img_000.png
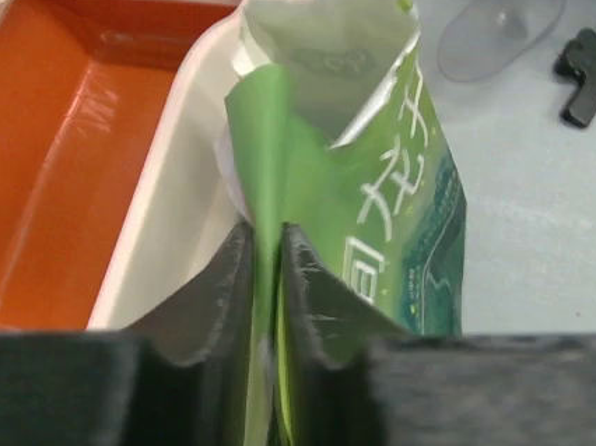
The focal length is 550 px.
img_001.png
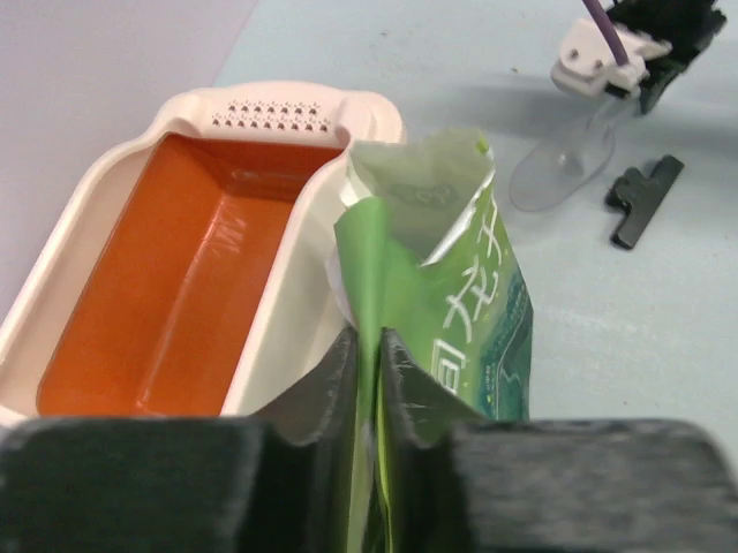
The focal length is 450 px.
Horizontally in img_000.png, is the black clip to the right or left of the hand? right
